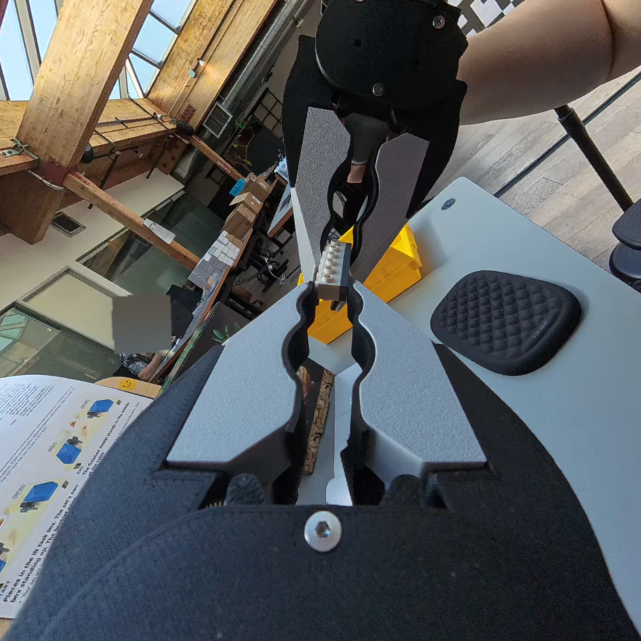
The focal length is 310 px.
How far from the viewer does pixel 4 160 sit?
3667mm

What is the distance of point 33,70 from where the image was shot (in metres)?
4.452

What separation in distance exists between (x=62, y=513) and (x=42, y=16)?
6.762 metres

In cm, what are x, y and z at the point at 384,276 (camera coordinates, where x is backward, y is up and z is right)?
(-58.2, 8.3, 12.2)

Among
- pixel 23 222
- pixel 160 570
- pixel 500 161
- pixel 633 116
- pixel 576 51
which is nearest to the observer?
pixel 160 570

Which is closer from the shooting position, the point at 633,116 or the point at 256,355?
the point at 256,355

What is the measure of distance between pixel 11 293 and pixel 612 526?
573.4 centimetres

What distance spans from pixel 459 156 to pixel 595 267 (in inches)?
99.79

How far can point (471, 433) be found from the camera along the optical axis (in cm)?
6.8

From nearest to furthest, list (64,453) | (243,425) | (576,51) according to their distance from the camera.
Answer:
1. (243,425)
2. (576,51)
3. (64,453)

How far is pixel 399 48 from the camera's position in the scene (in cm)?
14.9

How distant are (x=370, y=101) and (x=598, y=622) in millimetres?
191

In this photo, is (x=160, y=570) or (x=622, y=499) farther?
(x=622, y=499)

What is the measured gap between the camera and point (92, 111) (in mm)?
3766

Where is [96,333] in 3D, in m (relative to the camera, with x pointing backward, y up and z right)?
(-4.682, -0.176, -3.202)

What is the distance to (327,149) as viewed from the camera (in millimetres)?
160

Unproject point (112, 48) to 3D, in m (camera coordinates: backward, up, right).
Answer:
(-3.398, 2.919, -2.214)

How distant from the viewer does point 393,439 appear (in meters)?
0.068

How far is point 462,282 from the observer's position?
0.471 m

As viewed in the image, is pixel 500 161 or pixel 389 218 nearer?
pixel 389 218

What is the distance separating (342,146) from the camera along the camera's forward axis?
160mm

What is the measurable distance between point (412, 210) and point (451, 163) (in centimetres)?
278.1

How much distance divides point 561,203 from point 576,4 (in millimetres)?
1451
